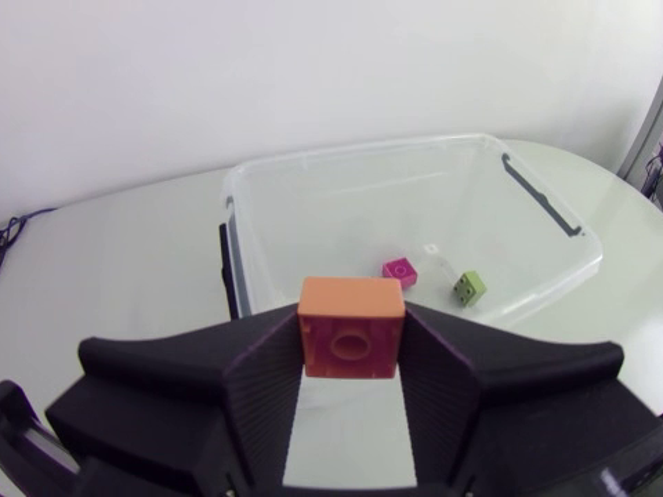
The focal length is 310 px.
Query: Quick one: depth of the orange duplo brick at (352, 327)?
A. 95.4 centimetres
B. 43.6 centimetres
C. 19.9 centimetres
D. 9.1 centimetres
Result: D
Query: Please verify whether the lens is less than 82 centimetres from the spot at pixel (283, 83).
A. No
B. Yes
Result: B
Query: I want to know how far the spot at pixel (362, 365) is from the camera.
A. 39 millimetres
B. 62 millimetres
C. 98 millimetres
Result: C
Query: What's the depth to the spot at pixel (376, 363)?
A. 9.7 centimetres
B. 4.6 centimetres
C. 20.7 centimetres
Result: A
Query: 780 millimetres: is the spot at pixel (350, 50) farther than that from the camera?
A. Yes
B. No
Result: B
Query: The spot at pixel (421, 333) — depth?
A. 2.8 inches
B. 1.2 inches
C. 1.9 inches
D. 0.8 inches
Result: A
